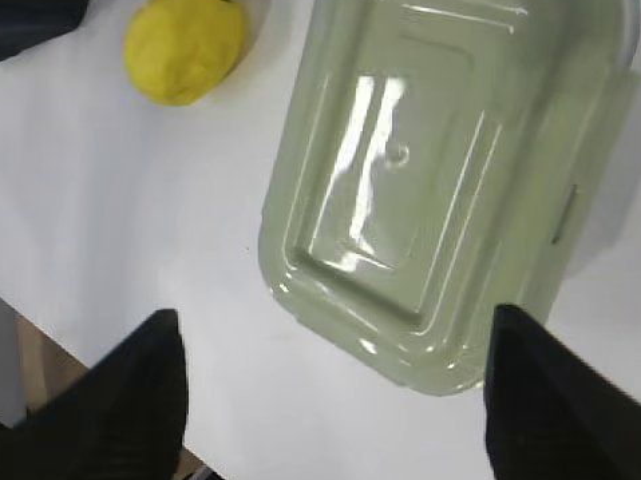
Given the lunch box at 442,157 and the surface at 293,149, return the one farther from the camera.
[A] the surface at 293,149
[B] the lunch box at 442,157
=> A
